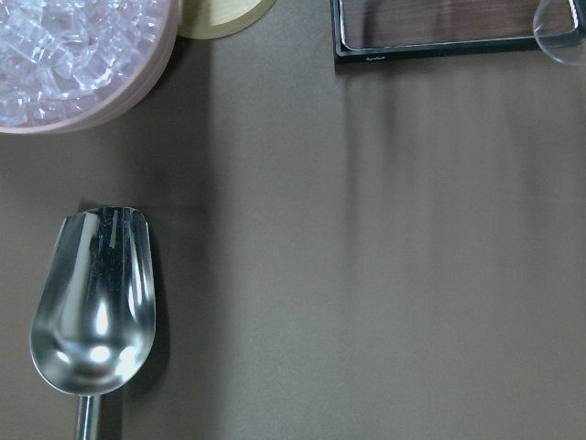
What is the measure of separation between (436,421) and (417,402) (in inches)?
0.88

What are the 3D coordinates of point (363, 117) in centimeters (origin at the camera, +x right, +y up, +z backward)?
(6.0, 8.6, -36.3)

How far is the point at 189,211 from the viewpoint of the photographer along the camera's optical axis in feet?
1.20

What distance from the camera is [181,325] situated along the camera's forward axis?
36.4 centimetres

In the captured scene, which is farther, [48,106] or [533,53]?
[533,53]

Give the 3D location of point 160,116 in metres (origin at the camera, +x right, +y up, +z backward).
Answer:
(-0.115, 0.088, -0.366)

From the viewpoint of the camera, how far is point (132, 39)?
29.5cm

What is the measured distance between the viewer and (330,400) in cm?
36.1

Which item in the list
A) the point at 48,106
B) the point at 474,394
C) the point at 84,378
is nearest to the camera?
the point at 48,106

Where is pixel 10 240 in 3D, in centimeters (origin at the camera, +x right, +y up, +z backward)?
(-24.6, -1.9, -36.7)

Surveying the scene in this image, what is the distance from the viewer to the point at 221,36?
36.6cm

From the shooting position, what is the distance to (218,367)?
1.189 ft

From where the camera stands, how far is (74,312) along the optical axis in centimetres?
33.0

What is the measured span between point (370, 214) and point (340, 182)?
38 mm

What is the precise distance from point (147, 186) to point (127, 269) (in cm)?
7.3

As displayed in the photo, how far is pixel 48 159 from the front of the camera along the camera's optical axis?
367mm

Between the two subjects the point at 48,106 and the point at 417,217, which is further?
the point at 417,217

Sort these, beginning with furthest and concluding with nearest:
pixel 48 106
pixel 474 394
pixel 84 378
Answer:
1. pixel 474 394
2. pixel 84 378
3. pixel 48 106

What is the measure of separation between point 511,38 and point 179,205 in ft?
1.03

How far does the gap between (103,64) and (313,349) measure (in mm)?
274

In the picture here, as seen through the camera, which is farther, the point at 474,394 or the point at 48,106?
the point at 474,394

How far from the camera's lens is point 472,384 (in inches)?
14.12

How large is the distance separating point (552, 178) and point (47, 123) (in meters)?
0.40
